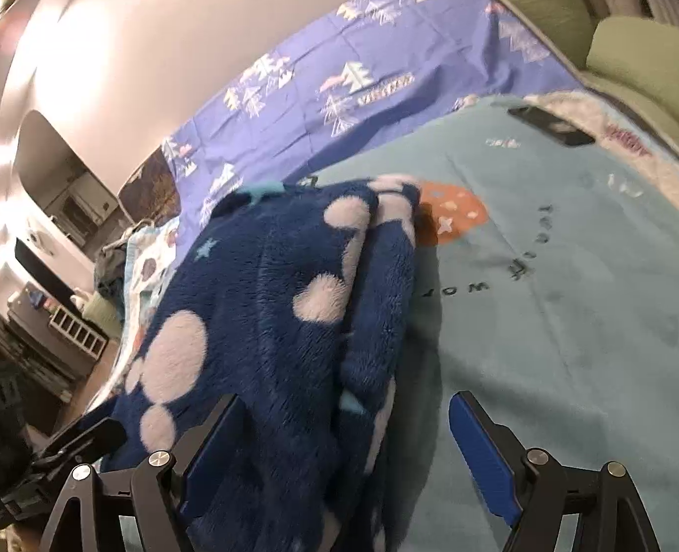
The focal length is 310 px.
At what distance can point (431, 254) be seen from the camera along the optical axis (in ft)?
0.678

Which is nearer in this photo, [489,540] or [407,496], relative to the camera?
[489,540]

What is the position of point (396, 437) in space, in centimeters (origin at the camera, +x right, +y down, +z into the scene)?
(2.7, 7.6, 13.0)

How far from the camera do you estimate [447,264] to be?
0.193 m

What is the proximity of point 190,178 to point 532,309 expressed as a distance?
4.517 feet

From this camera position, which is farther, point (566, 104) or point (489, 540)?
point (566, 104)

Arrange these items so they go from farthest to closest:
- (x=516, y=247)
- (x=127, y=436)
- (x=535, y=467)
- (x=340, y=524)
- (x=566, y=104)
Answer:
(x=566, y=104), (x=516, y=247), (x=127, y=436), (x=340, y=524), (x=535, y=467)

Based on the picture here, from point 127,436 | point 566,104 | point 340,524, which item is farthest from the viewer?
point 566,104

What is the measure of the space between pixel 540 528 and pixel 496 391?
8.8cm

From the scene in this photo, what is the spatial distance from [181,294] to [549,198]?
284 millimetres

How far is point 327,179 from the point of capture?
0.452 m

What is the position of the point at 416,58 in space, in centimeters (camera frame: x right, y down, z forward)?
(20.8, -62.7, 69.2)

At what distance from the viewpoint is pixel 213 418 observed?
91mm

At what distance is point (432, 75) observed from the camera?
635mm

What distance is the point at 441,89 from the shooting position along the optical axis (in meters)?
0.631

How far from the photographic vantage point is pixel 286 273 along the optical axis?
15.0 cm

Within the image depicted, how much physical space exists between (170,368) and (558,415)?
0.188 meters

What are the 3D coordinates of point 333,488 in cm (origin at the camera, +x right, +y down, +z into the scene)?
(-0.3, 8.2, 9.8)

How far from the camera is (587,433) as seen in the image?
8.7 cm

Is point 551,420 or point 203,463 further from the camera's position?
point 551,420

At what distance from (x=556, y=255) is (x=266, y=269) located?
0.585 ft

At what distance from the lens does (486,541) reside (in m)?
0.075

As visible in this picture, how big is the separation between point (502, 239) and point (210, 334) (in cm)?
19.1
